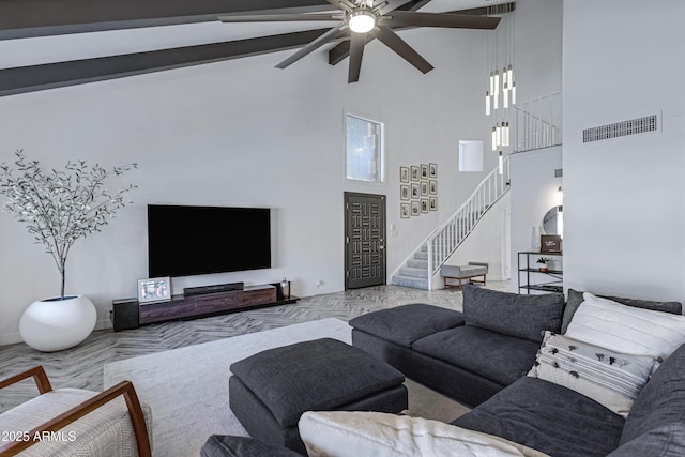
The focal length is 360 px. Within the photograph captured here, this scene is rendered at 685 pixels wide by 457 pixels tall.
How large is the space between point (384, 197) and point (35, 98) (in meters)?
5.97

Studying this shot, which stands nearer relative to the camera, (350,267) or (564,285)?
(564,285)

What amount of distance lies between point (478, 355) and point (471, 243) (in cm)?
669

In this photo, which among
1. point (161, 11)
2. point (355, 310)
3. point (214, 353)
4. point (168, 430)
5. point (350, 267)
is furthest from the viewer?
point (350, 267)

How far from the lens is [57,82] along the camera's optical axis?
3.64 metres

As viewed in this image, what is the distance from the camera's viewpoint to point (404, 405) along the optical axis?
7.11ft

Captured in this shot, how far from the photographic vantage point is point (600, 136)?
11.3 feet

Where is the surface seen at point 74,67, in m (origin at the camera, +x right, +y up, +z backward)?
(-2.80, 1.67, -3.73)

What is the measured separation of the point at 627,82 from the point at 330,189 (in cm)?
479

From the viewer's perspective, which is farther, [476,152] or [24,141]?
[476,152]

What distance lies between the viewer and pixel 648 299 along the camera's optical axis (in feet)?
10.4

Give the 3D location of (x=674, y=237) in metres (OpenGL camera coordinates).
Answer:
(2.78, -0.07, -2.99)

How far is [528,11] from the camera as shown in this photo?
8.39 meters

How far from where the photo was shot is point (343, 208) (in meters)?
7.24

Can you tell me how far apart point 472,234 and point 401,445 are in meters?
8.46

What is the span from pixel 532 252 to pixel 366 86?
4692 millimetres

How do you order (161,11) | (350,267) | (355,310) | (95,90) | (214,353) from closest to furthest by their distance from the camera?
(161,11) → (214,353) → (95,90) → (355,310) → (350,267)

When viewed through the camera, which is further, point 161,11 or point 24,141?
point 24,141

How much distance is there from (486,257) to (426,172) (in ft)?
8.45

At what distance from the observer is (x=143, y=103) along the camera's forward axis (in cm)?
497

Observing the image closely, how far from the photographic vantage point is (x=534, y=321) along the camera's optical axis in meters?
2.57

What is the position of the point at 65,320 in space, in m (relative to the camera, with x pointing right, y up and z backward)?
(-2.95, -0.98, -3.81)

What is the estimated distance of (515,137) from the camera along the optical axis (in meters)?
6.41
